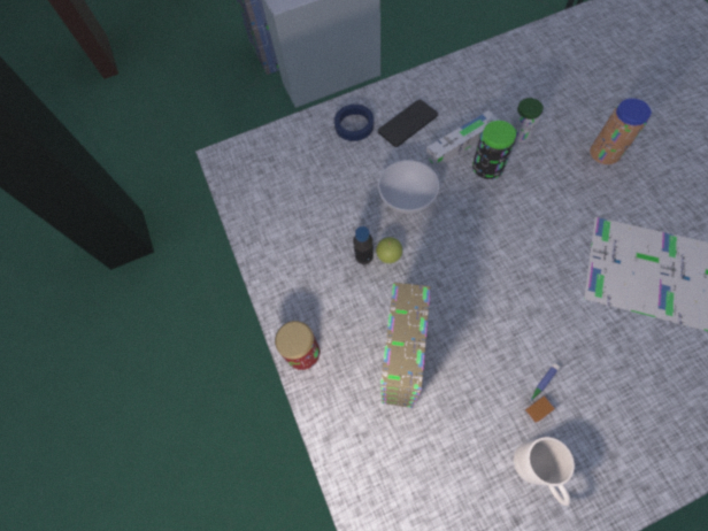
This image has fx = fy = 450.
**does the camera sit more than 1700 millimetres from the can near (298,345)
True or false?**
False.

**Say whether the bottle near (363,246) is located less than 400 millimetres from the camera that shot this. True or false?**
False.

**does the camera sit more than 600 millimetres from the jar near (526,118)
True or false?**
True.

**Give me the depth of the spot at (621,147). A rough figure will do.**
Around 1029 millimetres.

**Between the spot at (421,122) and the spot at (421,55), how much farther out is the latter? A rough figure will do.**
Around 1226 millimetres.

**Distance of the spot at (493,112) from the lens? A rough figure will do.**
Around 1182 millimetres.

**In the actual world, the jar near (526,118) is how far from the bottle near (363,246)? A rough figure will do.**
Around 504 millimetres.

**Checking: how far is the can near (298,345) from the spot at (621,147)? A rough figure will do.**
Around 848 millimetres.

